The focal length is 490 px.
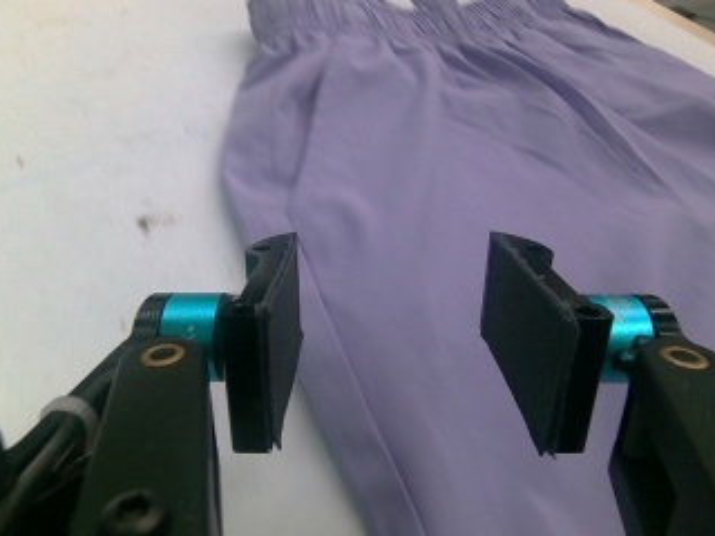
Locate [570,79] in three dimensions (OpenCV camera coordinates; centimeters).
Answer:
(13.3, -11.8, 30.2)

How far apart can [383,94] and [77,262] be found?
0.171m

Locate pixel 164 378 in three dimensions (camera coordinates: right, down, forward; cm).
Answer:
(-2.6, 1.5, 6.5)

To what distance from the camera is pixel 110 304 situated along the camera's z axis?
15.5 centimetres

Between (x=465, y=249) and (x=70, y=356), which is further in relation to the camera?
(x=465, y=249)

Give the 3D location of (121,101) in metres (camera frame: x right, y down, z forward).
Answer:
(-0.108, -0.076, 0.219)

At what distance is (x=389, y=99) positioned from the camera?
0.257 m

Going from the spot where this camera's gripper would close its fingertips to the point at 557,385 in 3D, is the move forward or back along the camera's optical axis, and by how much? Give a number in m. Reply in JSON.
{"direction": "back", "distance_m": 0.034}

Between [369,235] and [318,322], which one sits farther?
[369,235]

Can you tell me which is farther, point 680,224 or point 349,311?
point 680,224

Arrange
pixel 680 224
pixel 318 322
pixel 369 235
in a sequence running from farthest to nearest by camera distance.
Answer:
pixel 680 224 > pixel 369 235 > pixel 318 322

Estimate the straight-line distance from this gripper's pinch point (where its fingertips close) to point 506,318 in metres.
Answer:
0.027

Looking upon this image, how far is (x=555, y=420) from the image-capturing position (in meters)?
0.081

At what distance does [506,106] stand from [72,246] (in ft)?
0.759

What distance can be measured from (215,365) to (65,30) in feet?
0.825

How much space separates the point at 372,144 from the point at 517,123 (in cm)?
9.2

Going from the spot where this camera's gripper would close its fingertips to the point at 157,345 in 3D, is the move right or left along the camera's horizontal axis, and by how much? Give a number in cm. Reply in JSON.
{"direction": "left", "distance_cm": 3.8}

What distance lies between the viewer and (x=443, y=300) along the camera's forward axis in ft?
0.601

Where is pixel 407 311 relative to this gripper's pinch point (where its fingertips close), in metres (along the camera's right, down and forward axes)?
(0.010, 0.008, 0.063)

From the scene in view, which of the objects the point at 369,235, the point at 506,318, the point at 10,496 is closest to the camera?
the point at 10,496

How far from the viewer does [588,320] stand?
7.5cm

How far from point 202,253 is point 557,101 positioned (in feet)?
0.751

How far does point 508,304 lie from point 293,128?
0.528 ft

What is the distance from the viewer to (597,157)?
0.264 metres

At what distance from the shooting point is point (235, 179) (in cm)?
20.0

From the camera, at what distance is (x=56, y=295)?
0.153 m

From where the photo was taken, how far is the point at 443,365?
0.544 ft
